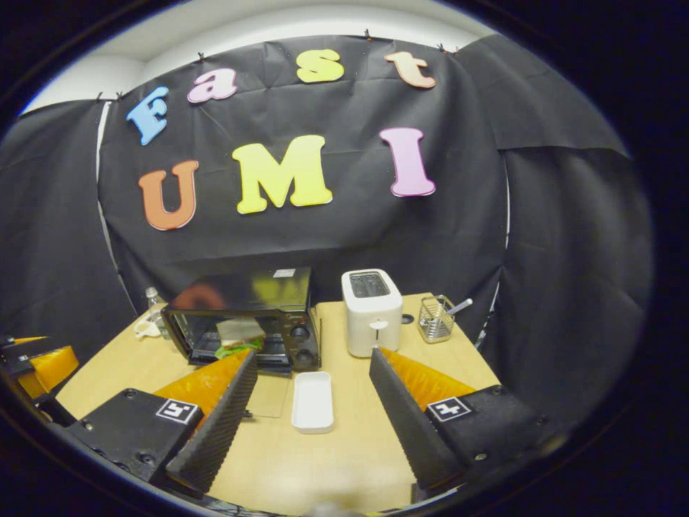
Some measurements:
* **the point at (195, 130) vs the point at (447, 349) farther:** The point at (195, 130)
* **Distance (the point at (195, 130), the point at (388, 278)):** 38.2 inches
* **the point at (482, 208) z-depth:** 31.1 inches
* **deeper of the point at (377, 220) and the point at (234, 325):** The point at (377, 220)
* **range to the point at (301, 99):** 26.4 inches
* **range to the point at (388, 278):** 22.9 inches
